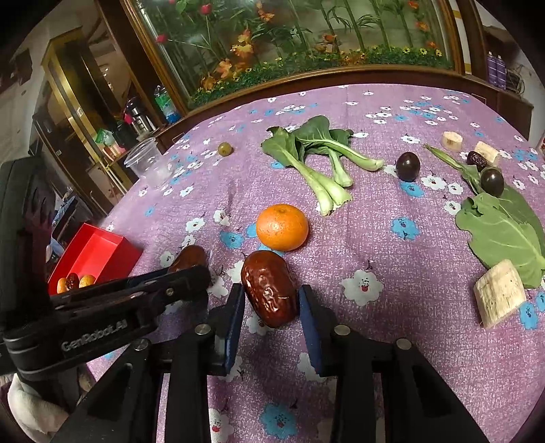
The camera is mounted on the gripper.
Compare the depth of the mandarin at 282,227 and the bok choy at 340,172; which is closer to the camera? Reply in plain English. -> Comparing the mandarin at 282,227 and the bok choy at 340,172, the smaller distance from the camera belongs to the mandarin.
Does the width of the mandarin at 282,227 exceed 6 cm? -> No
What's the 3D distance the bok choy at 340,172 to the mandarin at 282,227? Reply in plain English. -> In the real scene, the bok choy at 340,172 and the mandarin at 282,227 are separated by 8.9 cm, point to point.
